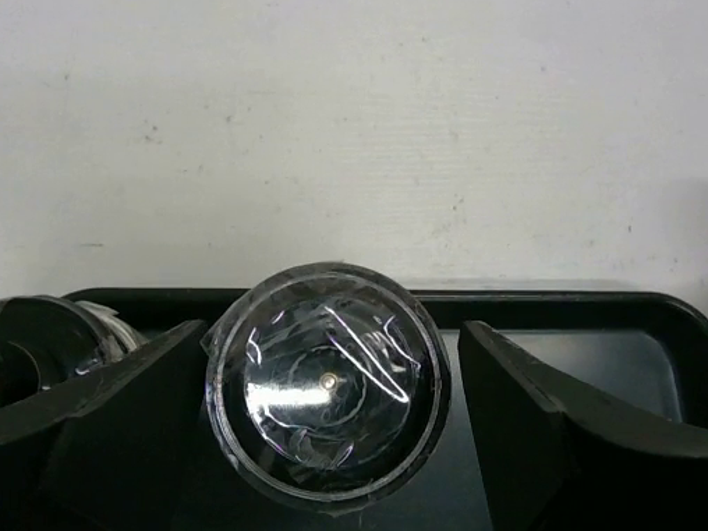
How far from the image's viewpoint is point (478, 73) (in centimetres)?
32.9

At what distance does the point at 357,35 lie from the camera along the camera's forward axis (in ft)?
1.072

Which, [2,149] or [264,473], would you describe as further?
[2,149]

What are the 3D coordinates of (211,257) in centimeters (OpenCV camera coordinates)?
(-7.3, -0.4, 27.7)

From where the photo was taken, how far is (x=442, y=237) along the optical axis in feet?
0.969

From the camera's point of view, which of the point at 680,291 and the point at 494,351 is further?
the point at 680,291

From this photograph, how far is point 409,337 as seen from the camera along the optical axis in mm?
141

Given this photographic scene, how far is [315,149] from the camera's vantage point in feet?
0.989

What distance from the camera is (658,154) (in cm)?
32.8

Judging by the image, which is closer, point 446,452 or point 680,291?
point 446,452

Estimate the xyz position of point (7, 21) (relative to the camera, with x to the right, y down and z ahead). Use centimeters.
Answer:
(-19.5, -13.7, 30.2)

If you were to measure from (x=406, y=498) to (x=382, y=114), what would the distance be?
0.205 metres

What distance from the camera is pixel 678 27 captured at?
1.179 ft

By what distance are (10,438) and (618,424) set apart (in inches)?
3.24

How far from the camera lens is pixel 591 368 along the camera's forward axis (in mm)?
283

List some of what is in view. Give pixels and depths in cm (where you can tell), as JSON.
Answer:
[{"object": "clear-capped shaker", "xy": [326, 397]}, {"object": "dark-capped shaker", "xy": [38, 335], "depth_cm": 14.7}]

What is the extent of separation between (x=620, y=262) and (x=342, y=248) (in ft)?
0.515

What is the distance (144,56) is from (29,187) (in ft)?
0.316
